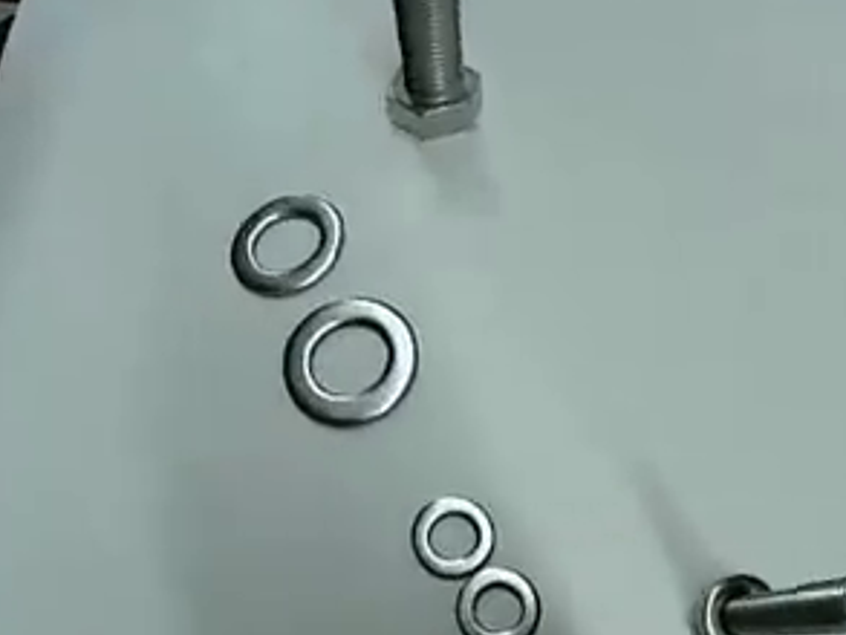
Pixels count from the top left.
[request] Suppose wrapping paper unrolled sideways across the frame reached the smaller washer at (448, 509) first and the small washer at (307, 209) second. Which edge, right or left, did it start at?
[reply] Right
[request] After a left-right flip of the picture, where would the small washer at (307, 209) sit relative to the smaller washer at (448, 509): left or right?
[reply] Right
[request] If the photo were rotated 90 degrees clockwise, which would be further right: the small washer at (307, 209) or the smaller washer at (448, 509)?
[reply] The small washer
